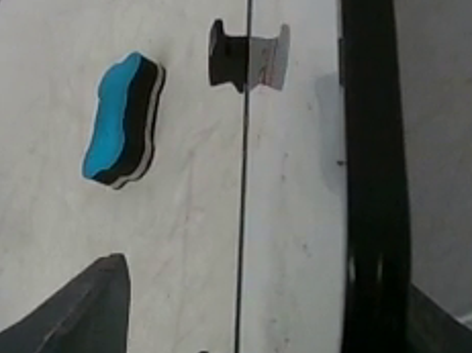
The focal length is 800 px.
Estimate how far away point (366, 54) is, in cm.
8.2
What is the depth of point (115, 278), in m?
0.134
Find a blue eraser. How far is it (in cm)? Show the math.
Location: (121, 149)
Edge pixels: (113, 186), (138, 54)
Size in pixels = sqrt((138 - 113)^2 + (186 - 54)^2) = 134 px
Physical size: about 7.3 cm
Distance from the camera = focal length * physical size / size in pixels = 800 * 7.3 / 134 = 43.6 cm
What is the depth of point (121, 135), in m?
0.412
